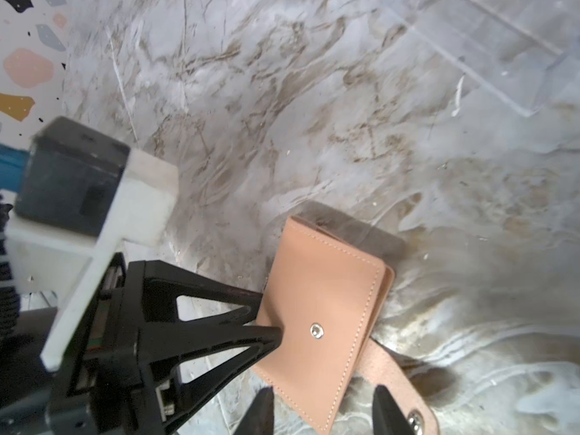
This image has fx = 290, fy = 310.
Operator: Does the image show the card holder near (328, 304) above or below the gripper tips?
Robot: The card holder near (328, 304) appears above the gripper tips in the image.
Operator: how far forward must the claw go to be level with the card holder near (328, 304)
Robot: About 2.8 in along the axis.
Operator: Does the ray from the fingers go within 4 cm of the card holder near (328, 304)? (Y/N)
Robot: Y
